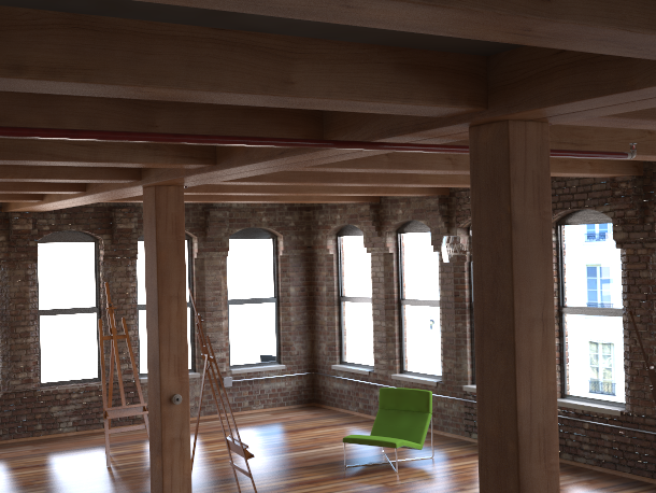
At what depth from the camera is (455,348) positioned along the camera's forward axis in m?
12.4

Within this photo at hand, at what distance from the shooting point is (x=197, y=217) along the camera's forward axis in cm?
1405

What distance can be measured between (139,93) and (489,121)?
74.3 inches

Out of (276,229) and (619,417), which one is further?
(276,229)

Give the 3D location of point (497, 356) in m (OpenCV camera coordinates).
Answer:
(0.86, 0.56, 4.96)

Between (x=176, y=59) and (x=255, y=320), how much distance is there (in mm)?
11132

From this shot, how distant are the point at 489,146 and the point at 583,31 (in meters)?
1.87

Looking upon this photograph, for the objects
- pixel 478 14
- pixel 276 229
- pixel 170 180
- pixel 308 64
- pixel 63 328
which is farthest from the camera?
pixel 276 229

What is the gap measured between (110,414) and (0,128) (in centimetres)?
744

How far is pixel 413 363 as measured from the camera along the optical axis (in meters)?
13.4

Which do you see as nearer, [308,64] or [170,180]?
[308,64]

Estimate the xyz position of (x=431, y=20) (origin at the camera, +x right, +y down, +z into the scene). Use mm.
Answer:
(307, -672, 2876)

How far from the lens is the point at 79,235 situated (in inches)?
520

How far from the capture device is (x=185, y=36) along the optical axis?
3.87 meters

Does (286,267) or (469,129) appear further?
(286,267)

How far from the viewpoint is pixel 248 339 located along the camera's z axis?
1473 cm

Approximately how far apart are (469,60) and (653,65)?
0.97 metres

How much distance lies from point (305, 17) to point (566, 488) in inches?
318

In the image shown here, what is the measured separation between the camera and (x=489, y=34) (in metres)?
3.10

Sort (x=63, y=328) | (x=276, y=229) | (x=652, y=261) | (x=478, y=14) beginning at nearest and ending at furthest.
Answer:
(x=478, y=14) < (x=652, y=261) < (x=63, y=328) < (x=276, y=229)

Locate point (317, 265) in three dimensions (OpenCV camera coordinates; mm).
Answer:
(-167, 296, 15043)

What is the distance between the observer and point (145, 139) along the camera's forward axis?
4.64 m

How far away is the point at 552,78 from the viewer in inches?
176
